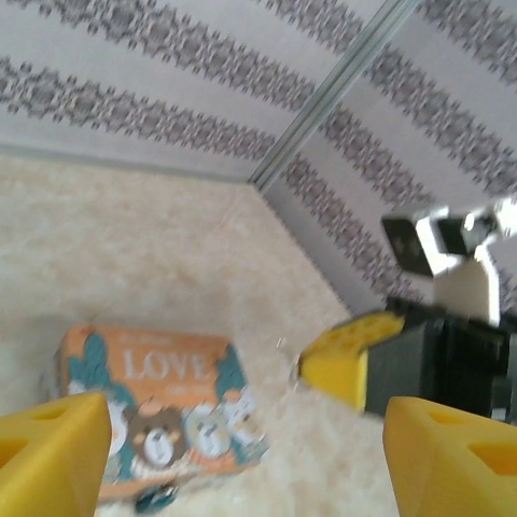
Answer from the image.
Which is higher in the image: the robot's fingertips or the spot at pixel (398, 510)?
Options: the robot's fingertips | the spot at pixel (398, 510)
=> the robot's fingertips
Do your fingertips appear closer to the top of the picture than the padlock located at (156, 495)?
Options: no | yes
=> yes
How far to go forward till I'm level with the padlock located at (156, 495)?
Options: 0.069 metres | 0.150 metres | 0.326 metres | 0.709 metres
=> 0.150 metres
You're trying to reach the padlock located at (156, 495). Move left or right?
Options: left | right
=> left
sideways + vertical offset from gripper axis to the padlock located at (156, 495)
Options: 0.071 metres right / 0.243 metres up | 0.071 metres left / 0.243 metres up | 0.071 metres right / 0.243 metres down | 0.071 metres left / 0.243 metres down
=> 0.071 metres left / 0.243 metres down
